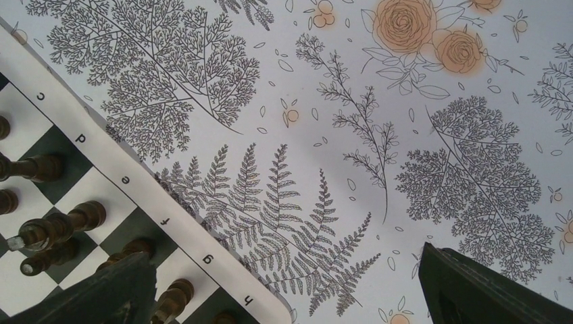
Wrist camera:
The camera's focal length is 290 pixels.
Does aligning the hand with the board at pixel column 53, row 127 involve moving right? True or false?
false
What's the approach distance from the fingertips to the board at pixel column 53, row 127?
4in
